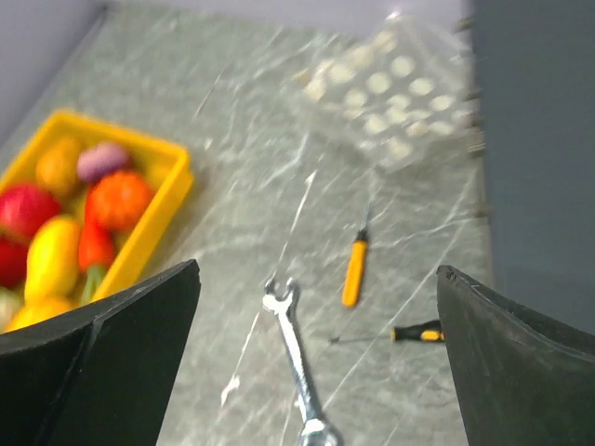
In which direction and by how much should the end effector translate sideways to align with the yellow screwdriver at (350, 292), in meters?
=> 0.031 meters to the right
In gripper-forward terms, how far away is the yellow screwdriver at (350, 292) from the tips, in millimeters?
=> around 173 millimeters
